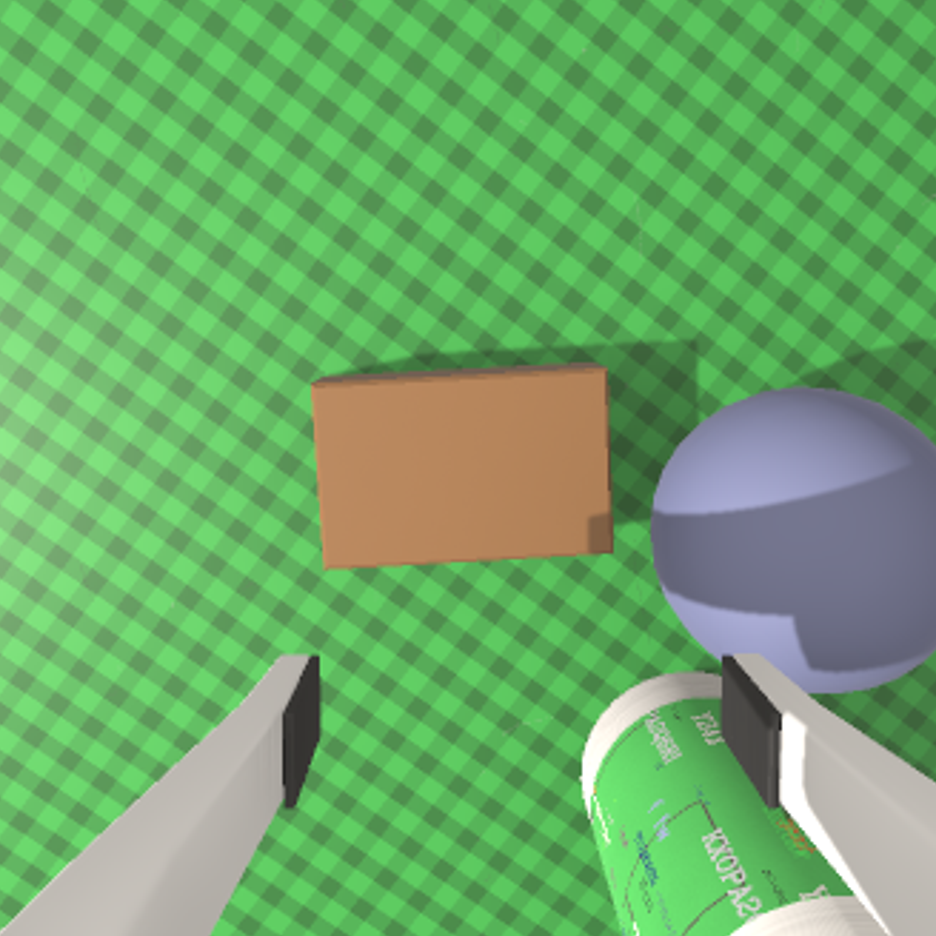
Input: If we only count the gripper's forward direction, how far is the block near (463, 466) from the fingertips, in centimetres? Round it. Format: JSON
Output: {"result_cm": 5}
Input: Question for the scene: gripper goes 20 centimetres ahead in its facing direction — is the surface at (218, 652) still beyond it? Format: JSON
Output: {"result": false}
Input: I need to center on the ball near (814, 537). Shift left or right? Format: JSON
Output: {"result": "right"}
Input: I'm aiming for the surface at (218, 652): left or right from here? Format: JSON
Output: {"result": "left"}
